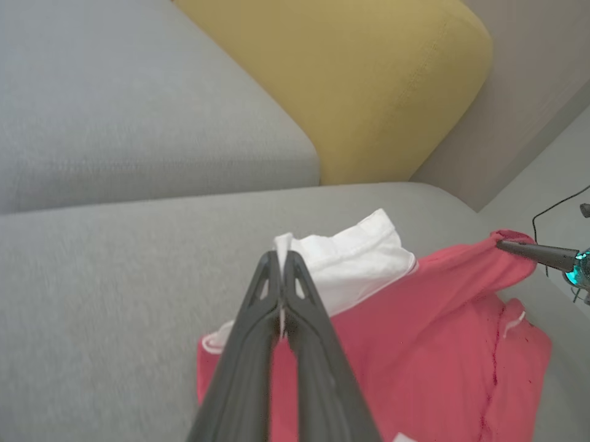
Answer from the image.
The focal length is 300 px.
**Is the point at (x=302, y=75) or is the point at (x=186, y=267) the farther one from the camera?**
Looking at the point at (x=302, y=75) and the point at (x=186, y=267), the one further back is the point at (x=302, y=75).

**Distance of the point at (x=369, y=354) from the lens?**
Judging by eye, the point at (x=369, y=354) is 0.257 m from the camera.

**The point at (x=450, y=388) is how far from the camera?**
The point at (x=450, y=388) lies at roughly 0.271 m from the camera.

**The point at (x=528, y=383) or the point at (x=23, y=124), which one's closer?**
For the point at (x=23, y=124) versus the point at (x=528, y=383), closer to the camera is the point at (x=528, y=383).

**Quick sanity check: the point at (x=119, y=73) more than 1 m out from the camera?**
No.

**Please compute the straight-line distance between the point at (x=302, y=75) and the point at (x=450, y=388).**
The real-world distance between the point at (x=302, y=75) and the point at (x=450, y=388) is approximately 0.702 m.

